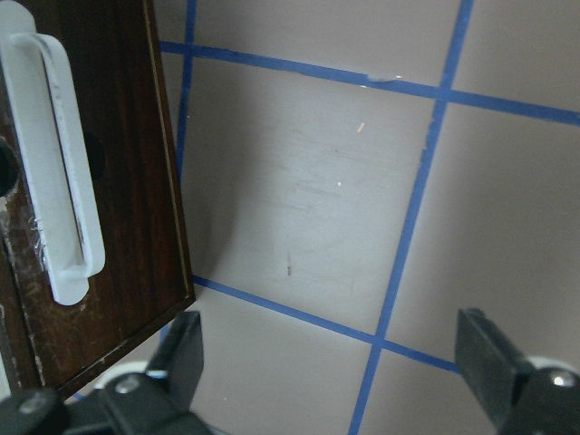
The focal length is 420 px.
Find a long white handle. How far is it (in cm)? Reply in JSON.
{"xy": [67, 224], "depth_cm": 29.1}
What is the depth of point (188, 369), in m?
0.126
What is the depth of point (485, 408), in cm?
12.4
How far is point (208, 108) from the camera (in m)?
0.407
